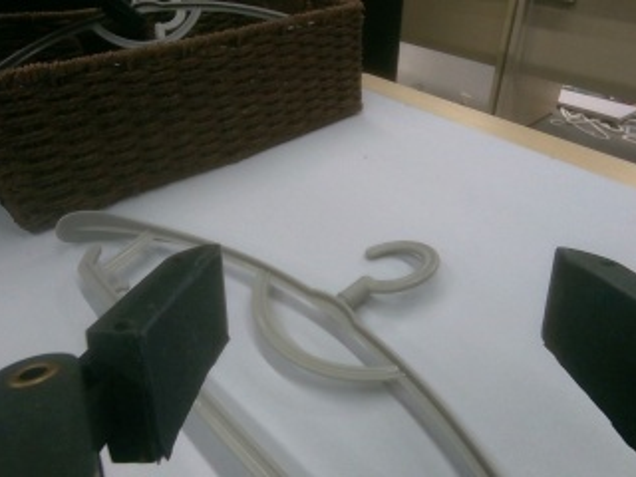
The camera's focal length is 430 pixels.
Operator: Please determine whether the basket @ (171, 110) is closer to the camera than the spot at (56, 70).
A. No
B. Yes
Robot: A
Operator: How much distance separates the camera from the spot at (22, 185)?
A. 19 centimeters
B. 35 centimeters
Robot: B
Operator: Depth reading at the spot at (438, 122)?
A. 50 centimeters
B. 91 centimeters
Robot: A
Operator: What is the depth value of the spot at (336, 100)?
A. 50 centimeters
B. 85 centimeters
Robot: A
